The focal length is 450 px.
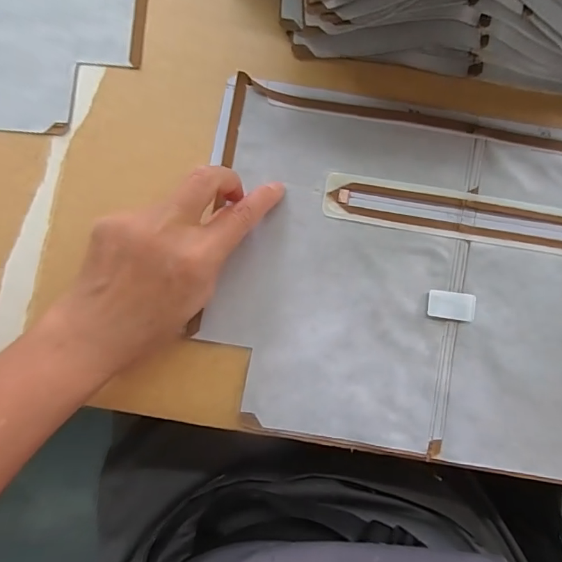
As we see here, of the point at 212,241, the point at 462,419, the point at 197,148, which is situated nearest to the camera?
the point at 212,241

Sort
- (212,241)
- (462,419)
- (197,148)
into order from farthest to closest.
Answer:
(197,148) → (462,419) → (212,241)

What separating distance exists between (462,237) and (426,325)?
68 millimetres

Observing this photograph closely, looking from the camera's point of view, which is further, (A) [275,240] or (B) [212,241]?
(A) [275,240]

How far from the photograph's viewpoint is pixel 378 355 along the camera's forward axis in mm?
316

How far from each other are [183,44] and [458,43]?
19.9cm

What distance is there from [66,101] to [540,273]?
1.193ft

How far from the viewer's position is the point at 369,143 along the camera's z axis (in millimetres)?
323

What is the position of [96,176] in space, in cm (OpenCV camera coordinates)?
(-13.2, -7.7, 34.7)

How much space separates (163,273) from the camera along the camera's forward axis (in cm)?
27.0

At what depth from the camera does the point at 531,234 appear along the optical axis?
308 mm

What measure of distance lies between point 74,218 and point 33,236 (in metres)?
0.033

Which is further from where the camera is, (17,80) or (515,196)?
(17,80)

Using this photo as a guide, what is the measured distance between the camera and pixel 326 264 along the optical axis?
1.066 feet

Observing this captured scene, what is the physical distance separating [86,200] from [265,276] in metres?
0.142

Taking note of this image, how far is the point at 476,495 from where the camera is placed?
396 mm

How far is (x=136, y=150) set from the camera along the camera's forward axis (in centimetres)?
34.6

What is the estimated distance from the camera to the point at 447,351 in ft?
1.020

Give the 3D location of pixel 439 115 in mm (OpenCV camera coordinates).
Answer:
(116, -120, 314)

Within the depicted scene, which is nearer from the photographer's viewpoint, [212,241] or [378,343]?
[212,241]

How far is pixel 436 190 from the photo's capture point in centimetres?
31.5

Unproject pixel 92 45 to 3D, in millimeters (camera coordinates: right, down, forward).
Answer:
(-137, -174, 347)

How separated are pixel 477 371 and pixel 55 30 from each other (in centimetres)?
39.3
